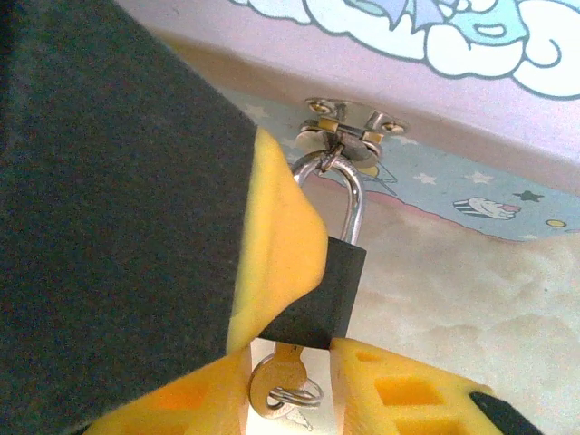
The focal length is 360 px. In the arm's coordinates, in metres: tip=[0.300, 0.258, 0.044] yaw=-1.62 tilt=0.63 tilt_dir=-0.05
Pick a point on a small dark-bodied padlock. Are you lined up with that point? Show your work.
Small dark-bodied padlock: at (317, 319)
Where the gripper would land if lowered straight down: (292, 356)
Error right in the picture ≈ 0.007 m
Error up in the picture ≈ 0.009 m
Picture right, in the arm's axes = (cos(yaw), sin(yaw)) = (cos(-1.62), sin(-1.62)) = (-0.049, -0.999)
Picture up, in the arm's axes = (-sin(yaw), cos(yaw)) = (0.999, -0.049)
Move = error right * picture right + error up * picture up = 0.007 * (-0.049, -0.999) + 0.009 * (0.999, -0.049) = (0.009, -0.007) m
New position = tip + move = (0.300, 0.258) + (0.009, -0.007) = (0.309, 0.251) m
Distance to move = sqrt(0.009^2 + (-0.007)^2) = 0.011 m
Lined up (within 0.02 m)? 0.011 < 0.02, so yes
